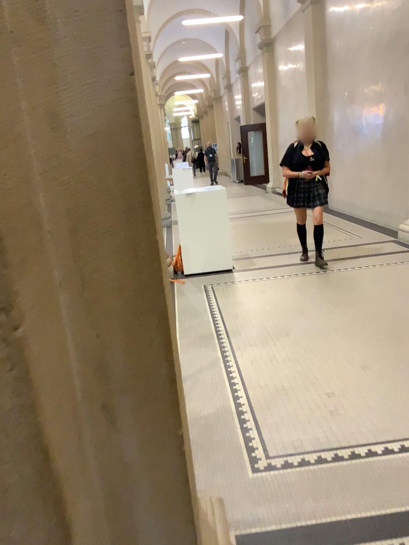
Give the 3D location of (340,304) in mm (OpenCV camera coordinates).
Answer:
(1202, 298, 4008)

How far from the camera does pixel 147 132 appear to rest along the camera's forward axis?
79 cm

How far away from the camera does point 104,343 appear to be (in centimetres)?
85

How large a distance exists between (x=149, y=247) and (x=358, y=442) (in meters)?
1.85

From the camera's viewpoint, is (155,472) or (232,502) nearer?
(155,472)

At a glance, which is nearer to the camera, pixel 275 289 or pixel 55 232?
pixel 55 232

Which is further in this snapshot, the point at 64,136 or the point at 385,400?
the point at 385,400

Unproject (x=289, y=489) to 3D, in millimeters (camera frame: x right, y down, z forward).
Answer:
(365, 945, 1952)

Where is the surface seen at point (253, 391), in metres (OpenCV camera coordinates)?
(0.29, 0.73, 2.74)

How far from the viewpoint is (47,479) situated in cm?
67

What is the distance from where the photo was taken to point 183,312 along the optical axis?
164 inches

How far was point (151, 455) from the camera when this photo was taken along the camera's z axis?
3.01 ft

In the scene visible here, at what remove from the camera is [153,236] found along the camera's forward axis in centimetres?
80

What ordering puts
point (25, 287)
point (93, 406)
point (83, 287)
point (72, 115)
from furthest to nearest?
point (93, 406), point (83, 287), point (72, 115), point (25, 287)

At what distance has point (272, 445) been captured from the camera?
2246mm

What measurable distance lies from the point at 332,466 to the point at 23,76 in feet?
6.59

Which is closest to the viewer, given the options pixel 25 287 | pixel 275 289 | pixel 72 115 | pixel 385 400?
pixel 25 287

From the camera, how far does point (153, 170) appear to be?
0.79 m

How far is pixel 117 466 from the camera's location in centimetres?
92

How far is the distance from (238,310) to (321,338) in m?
0.95

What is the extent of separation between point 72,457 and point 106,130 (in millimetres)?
554

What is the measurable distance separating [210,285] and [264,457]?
9.45 ft

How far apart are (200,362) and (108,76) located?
2652 millimetres
